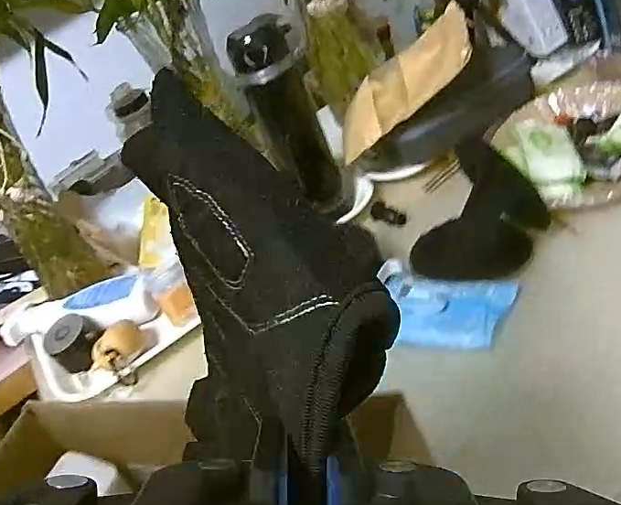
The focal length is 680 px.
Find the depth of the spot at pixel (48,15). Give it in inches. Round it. 48 inches.
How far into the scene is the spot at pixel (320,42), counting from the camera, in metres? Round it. 0.93 metres.
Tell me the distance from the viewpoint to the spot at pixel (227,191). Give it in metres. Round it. 0.12 metres.
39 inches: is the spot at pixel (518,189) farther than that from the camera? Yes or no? No.
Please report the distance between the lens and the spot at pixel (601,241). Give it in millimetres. 586 millimetres.
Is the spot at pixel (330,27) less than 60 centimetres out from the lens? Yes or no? No.
